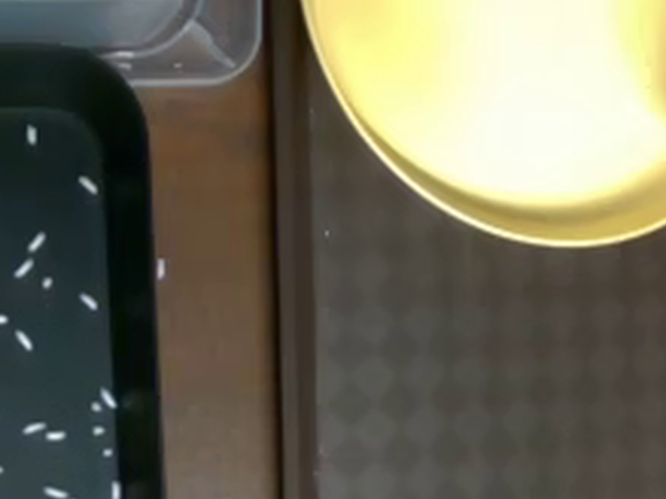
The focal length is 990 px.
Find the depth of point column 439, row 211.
approx. 33.6 cm
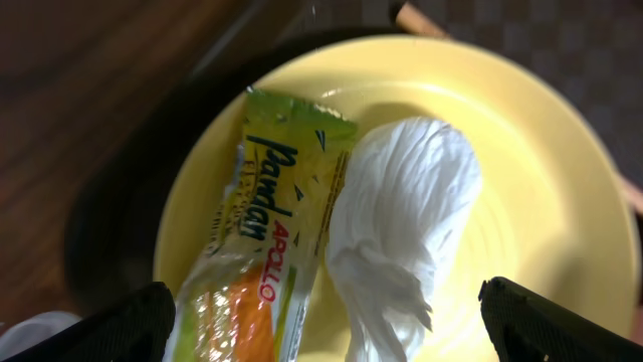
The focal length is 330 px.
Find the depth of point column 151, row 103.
approx. 13.9 cm
